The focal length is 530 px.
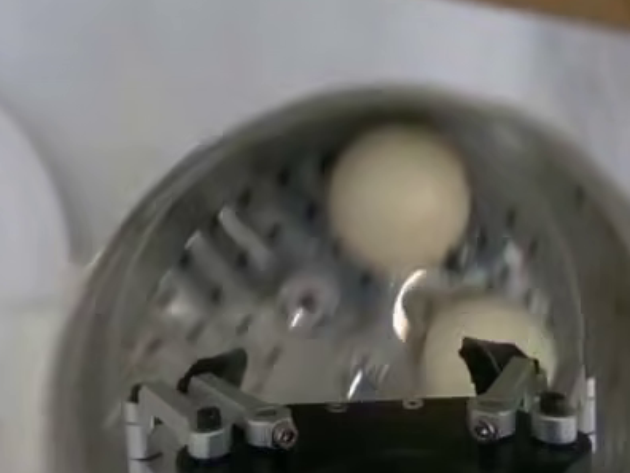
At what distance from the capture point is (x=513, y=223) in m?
0.30

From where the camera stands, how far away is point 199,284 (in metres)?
0.29

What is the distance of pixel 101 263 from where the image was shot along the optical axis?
0.22 metres

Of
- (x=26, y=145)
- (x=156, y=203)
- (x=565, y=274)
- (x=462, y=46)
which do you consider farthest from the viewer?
(x=462, y=46)

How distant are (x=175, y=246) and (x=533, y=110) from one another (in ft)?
1.10

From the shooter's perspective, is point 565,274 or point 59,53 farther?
point 59,53

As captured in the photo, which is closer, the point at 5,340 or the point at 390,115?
the point at 390,115

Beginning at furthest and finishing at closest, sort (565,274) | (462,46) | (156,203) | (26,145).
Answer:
(462,46) → (26,145) → (565,274) → (156,203)

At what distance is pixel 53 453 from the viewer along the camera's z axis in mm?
235

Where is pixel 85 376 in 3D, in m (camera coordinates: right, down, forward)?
(-0.105, 0.064, 0.241)

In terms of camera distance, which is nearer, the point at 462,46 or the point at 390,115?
the point at 390,115

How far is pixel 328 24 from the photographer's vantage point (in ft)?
1.38

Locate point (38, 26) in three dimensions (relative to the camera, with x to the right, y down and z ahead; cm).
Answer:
(-20.4, -15.5, 39.0)

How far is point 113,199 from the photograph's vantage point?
42.3cm

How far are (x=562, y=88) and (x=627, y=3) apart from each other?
104.5 cm

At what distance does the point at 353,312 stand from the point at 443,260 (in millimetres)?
60

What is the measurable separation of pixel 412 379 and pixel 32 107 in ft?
1.12

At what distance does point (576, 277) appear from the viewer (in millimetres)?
295

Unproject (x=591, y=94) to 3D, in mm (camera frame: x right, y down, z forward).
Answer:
(247, -126, 459)

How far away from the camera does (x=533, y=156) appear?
9.98 inches

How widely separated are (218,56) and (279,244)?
0.643 feet

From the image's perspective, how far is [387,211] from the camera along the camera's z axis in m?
0.26

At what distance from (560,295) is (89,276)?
255 millimetres
